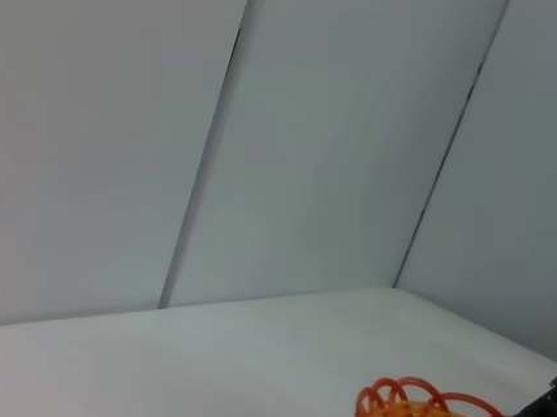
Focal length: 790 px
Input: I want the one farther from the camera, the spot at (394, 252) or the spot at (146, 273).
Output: spot at (394, 252)
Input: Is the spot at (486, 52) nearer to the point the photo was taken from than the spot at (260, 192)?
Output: No
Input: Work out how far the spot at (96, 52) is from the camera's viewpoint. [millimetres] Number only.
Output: 459
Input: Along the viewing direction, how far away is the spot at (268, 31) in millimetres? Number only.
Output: 570
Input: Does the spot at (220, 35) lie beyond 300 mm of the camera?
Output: Yes
